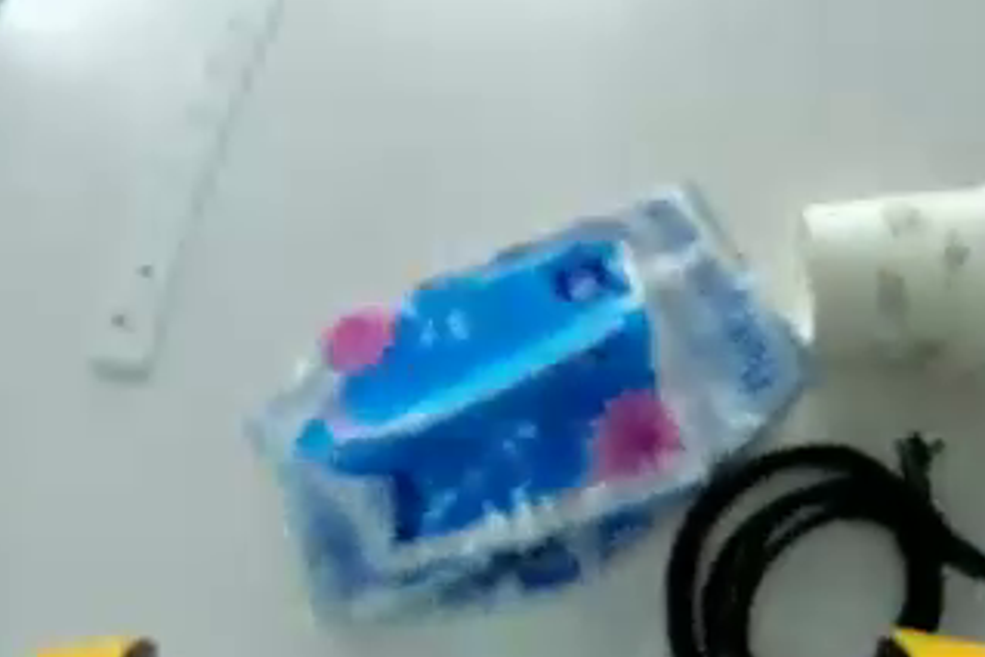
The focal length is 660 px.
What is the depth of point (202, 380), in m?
0.316
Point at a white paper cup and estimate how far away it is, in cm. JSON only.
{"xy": [918, 279], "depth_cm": 18.9}
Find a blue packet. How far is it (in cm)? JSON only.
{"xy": [477, 436], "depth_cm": 22.3}
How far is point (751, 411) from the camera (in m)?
0.232
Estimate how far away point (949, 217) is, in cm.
19.2
